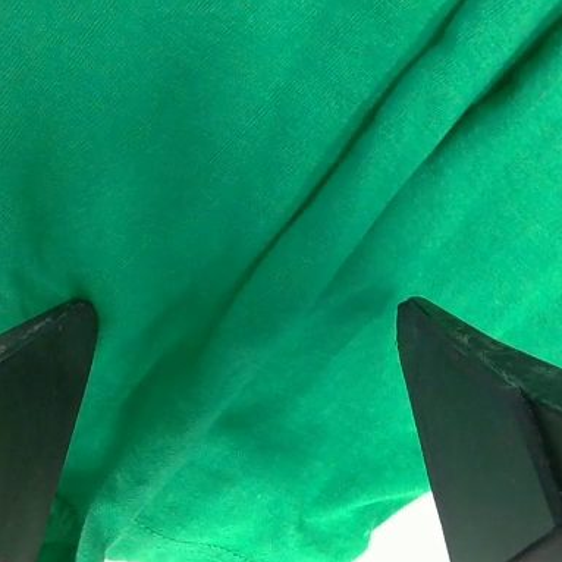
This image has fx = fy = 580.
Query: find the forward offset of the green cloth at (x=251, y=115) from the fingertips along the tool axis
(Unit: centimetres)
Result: 1.8 centimetres
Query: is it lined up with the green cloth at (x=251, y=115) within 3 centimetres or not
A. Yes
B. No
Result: B
